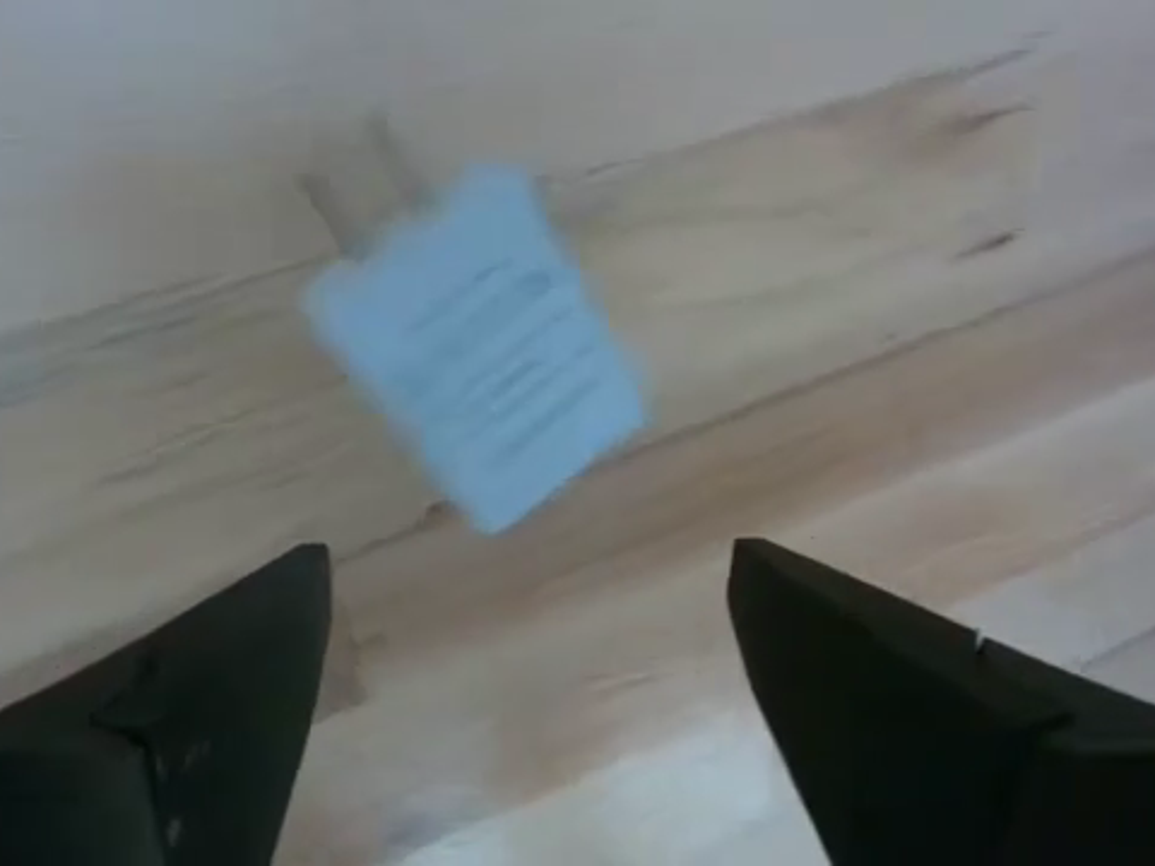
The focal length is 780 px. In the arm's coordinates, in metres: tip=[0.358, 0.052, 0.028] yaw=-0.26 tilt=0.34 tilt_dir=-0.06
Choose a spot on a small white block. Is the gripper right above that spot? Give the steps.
Small white block: pixel (477, 345)
Going straight down, the gripper lands at: (497, 531)
Error right in the picture ≈ -0.004 m
Error up in the picture ≈ 0.030 m
Picture right, in the arm's axes = (cos(yaw), sin(yaw)) = (cos(-0.26), sin(-0.26)) = (0.966, -0.257)
Picture up, in the arm's axes = (-sin(yaw), cos(yaw)) = (0.257, 0.966)
Move = error right × picture right + error up × picture up = -0.004 × (0.966, -0.257) + 0.030 × (0.257, 0.966) = (0.004, 0.030) m
New position = tip + move = (0.358, 0.052) + (0.004, 0.030) = (0.362, 0.082) m
Length of the move = √(0.004² + 0.030²) = 0.030 m
Lined up (within 0.02 m)? 0.030 ≥ 0.02, so no
